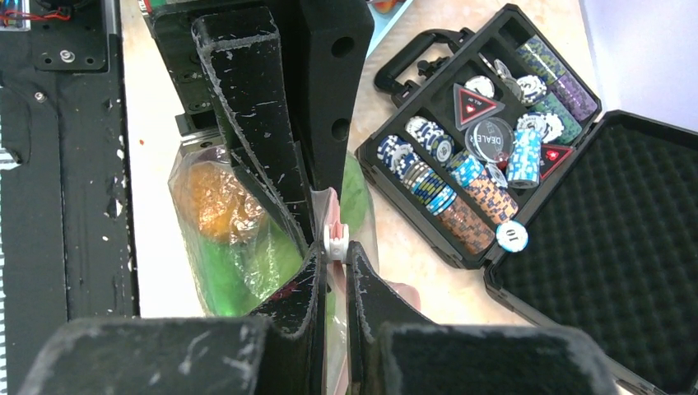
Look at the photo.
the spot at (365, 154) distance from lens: 42.1 cm
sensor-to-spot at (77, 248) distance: 37.9 cm
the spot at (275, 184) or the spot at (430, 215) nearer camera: the spot at (275, 184)
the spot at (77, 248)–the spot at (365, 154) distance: 33.2 cm
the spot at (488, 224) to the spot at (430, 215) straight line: 7.8 cm
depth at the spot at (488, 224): 44.0 cm
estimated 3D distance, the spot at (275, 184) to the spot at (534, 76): 48.1 cm
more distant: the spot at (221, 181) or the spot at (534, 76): the spot at (534, 76)
